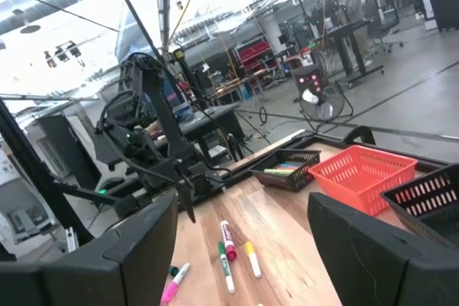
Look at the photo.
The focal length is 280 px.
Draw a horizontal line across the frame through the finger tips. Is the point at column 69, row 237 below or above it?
In the frame, the point at column 69, row 237 is below the finger tips.
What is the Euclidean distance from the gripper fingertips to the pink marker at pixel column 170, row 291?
Around 43.1 cm, I'd say.
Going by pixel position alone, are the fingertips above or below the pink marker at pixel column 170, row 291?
In the picture, the fingertips are above the pink marker at pixel column 170, row 291.
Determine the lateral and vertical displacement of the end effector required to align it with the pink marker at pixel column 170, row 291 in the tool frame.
Move the gripper 8.9 cm left and 33.1 cm down.
